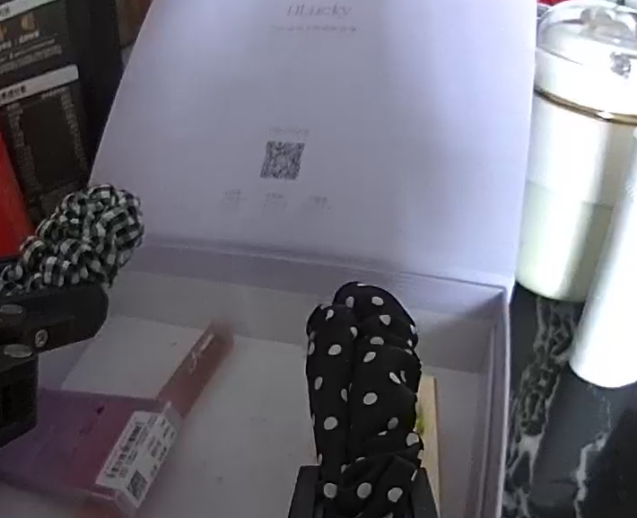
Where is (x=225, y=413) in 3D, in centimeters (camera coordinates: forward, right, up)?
(24.7, -4.4, -7.1)

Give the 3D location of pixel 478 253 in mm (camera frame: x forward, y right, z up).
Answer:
(228, 68, 3)

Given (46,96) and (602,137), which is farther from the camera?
(46,96)

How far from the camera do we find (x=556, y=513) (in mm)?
197

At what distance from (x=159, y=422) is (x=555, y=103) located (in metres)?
0.226

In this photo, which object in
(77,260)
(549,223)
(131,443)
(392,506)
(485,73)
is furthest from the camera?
(549,223)

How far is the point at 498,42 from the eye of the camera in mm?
246

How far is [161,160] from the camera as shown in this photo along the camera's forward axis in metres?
0.274

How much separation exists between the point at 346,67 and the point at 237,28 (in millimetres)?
70

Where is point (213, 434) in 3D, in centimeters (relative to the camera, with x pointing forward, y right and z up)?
(23.8, -4.8, -7.8)

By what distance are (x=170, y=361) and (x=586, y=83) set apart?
24.5cm

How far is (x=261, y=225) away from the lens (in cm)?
25.3

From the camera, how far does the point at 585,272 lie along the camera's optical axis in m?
0.272

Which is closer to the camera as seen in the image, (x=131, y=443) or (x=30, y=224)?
(x=131, y=443)

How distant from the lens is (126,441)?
0.652 feet

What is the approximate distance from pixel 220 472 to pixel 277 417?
37mm

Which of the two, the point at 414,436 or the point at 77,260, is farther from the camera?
the point at 77,260

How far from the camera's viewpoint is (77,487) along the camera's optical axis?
0.608 ft

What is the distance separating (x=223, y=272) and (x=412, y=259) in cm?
9.1

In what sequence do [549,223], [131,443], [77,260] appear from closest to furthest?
[77,260]
[131,443]
[549,223]

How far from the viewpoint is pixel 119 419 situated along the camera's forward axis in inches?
8.28

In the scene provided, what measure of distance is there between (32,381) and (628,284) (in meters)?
0.230

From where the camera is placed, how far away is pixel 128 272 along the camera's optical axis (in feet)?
0.932
